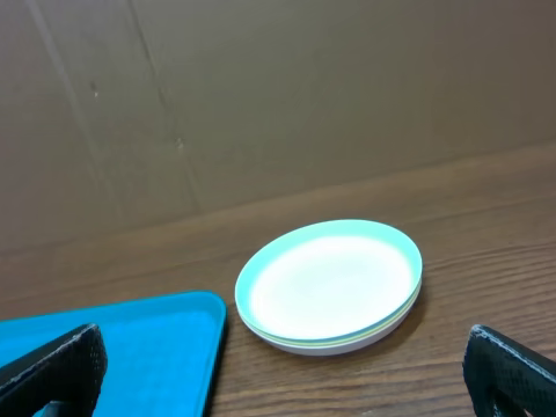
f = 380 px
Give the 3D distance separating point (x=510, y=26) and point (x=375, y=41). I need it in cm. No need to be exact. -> about 19 centimeters
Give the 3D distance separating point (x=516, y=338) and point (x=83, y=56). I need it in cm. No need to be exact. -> about 64 centimeters
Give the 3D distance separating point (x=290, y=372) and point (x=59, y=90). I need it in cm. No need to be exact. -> about 54 centimeters
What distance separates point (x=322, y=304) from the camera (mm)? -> about 365 millimeters
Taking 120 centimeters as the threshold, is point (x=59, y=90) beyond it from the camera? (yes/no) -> no
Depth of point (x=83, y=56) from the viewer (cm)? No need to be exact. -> about 56 centimeters
